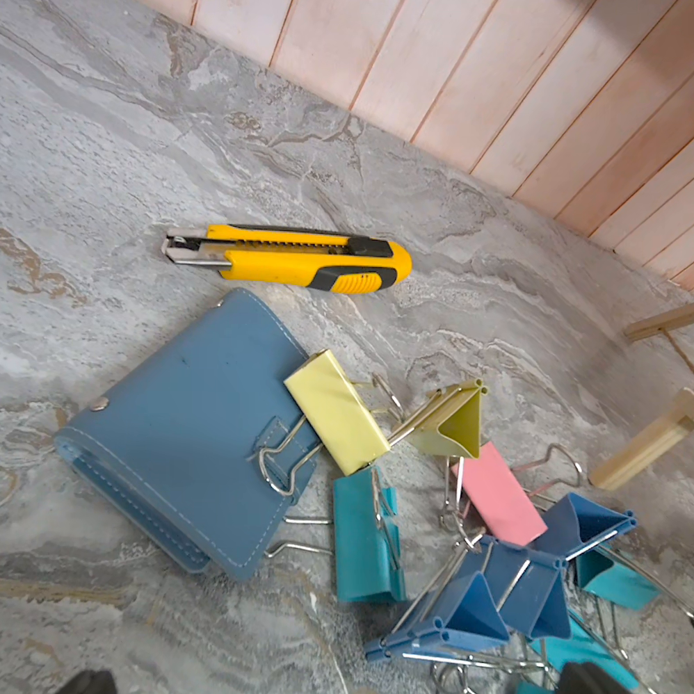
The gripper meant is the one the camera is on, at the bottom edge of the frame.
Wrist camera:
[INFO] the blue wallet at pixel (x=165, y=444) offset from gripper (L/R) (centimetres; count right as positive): -6.1
